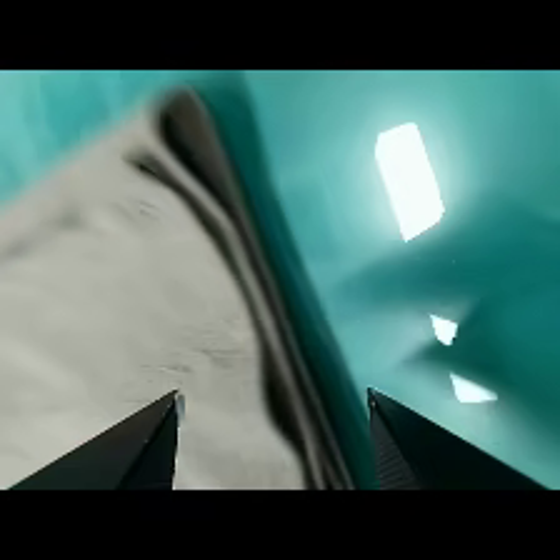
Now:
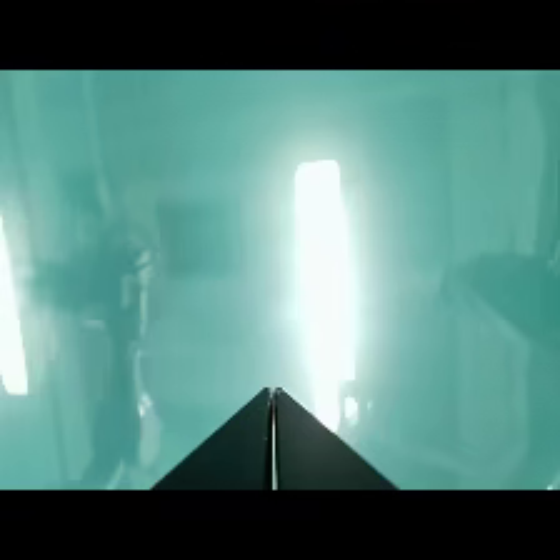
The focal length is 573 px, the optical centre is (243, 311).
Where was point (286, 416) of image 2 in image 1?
on the gripper
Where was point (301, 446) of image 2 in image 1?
on the gripper
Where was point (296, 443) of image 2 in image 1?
on the gripper
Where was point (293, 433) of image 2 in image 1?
on the gripper
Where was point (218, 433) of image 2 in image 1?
on the gripper
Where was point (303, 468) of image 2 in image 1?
on the gripper
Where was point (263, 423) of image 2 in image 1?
on the gripper
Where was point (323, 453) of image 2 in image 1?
on the gripper
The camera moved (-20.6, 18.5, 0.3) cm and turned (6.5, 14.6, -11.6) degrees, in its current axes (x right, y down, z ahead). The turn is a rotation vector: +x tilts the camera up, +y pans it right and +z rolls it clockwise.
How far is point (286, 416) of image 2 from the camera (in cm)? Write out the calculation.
In image 1: it moves with the camera, so can't triangulate
Depth ~ 14.0 cm
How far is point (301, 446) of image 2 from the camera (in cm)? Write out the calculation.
In image 1: it moves with the camera, so can't triangulate
Depth ~ 12.3 cm
